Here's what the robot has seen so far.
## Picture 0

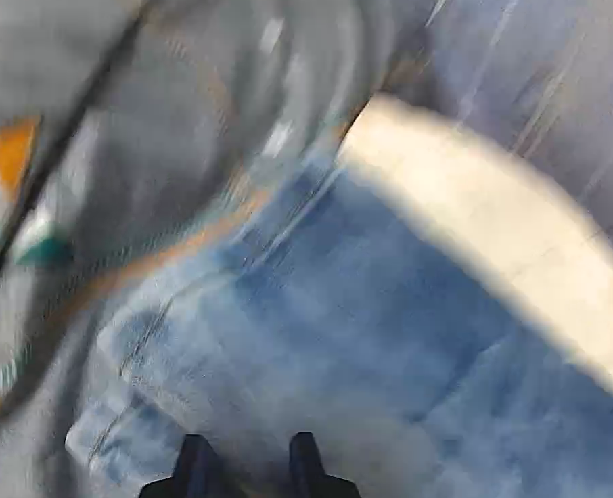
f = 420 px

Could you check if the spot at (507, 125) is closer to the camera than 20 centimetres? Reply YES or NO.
NO
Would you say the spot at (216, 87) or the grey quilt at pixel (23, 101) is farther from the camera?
the spot at (216, 87)
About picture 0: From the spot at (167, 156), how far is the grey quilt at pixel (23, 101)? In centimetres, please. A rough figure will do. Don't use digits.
eleven centimetres
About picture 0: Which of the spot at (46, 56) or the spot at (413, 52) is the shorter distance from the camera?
the spot at (46, 56)
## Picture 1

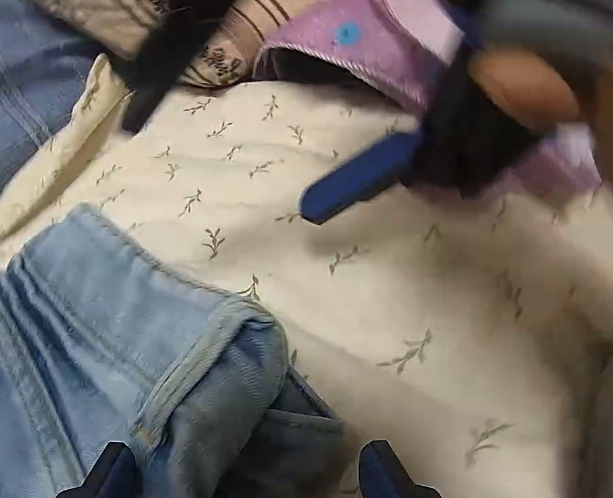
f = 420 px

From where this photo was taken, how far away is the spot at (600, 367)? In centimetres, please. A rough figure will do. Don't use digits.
eleven centimetres
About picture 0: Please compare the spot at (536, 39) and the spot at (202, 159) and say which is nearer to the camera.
the spot at (202, 159)
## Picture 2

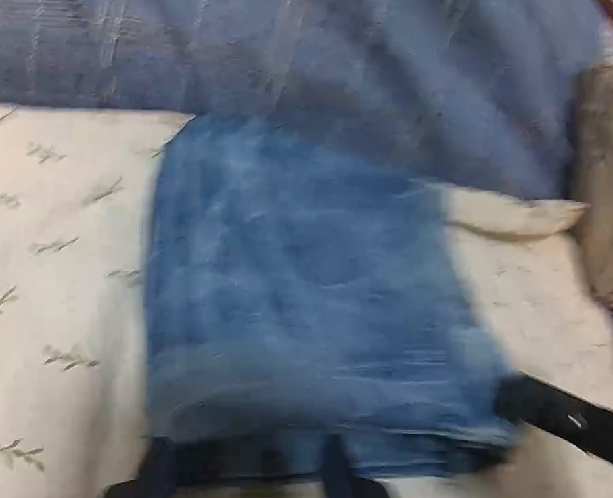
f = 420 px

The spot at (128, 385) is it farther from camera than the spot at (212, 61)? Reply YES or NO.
NO
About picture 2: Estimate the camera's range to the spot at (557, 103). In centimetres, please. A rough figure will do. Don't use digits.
fifty-one centimetres
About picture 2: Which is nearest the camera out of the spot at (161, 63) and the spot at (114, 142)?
the spot at (114, 142)
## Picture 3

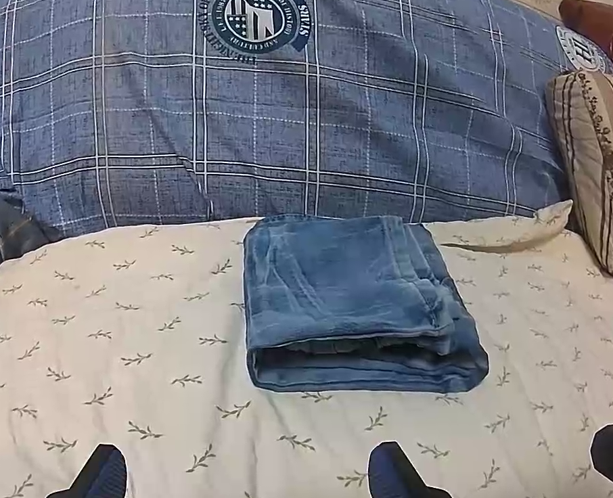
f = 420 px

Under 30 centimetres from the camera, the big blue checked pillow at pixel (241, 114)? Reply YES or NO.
NO
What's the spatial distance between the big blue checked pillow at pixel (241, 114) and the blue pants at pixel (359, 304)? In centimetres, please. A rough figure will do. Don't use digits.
forty-one centimetres
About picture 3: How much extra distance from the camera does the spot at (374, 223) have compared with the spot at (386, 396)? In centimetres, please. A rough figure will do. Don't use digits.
eleven centimetres
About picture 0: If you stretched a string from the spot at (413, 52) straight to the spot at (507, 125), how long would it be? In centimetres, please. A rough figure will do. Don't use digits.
eleven centimetres
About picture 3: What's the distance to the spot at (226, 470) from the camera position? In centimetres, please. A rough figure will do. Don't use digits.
thirty-one centimetres
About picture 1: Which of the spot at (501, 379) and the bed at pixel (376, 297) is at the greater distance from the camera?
the bed at pixel (376, 297)
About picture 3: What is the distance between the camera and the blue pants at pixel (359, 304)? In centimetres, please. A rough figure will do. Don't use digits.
forty-one centimetres
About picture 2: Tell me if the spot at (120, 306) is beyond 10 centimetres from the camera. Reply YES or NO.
YES
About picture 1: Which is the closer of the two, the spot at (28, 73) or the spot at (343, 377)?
the spot at (343, 377)
